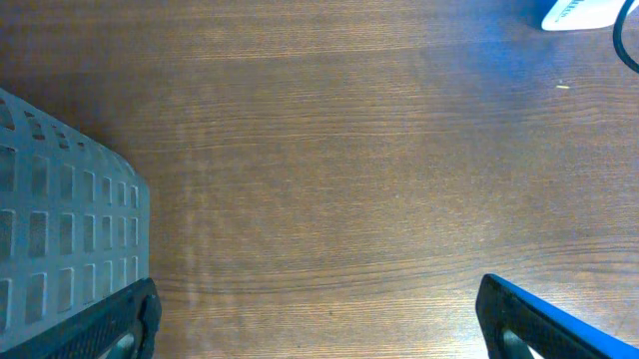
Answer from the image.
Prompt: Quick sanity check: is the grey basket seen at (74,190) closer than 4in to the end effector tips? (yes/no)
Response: no

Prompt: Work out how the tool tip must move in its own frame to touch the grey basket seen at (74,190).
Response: 6.7in to the left, 1.2in down, 4.9in forward

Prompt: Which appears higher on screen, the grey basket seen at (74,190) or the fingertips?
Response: the grey basket seen at (74,190)

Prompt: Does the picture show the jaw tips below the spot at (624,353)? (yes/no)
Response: no

